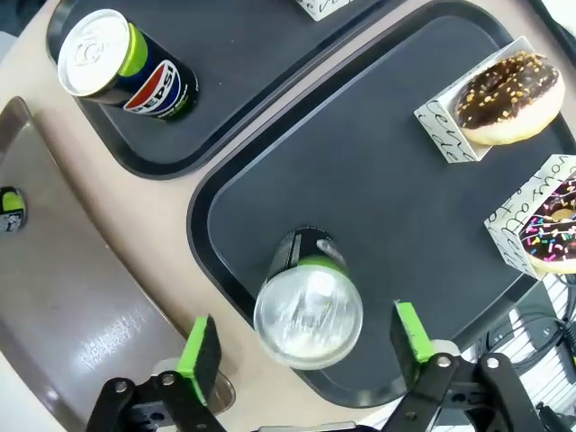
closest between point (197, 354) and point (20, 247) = point (197, 354)
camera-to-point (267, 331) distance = 15.5 cm
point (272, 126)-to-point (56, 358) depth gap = 5.0 cm
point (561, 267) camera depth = 17.9 cm
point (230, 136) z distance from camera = 25.9 cm
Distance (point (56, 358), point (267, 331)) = 33.6 cm
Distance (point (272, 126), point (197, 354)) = 19.5 cm
